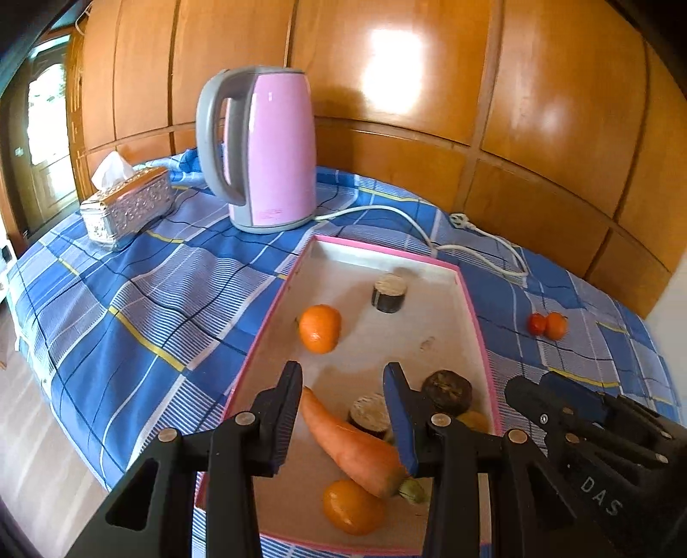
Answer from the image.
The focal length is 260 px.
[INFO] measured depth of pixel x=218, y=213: 16 in
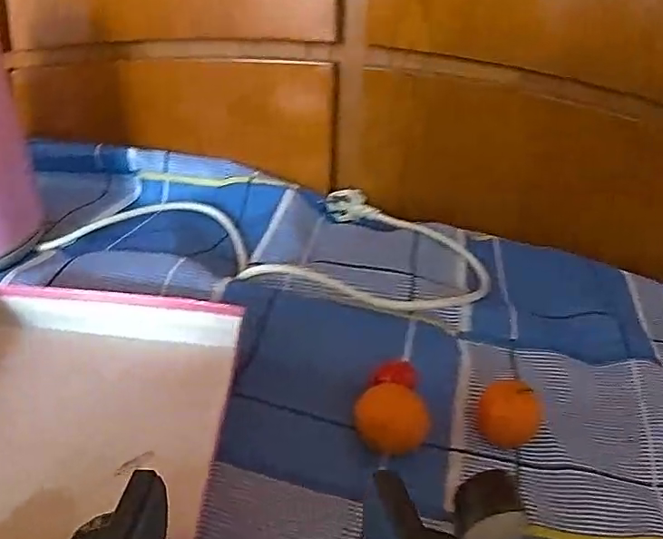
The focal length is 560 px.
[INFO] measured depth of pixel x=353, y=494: 10 in
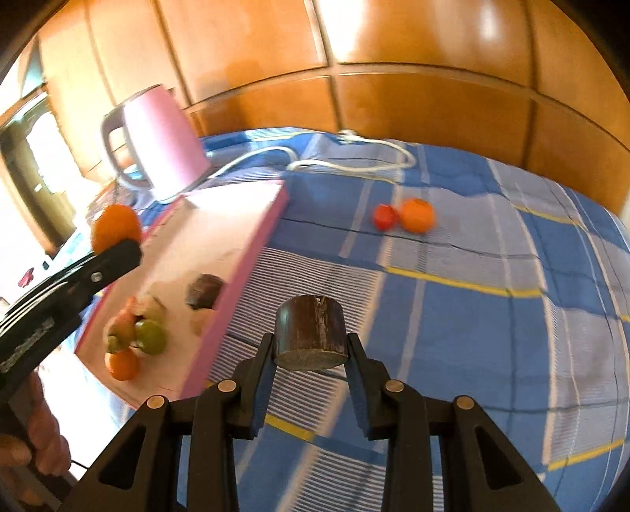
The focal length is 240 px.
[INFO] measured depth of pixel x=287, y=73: 14 in
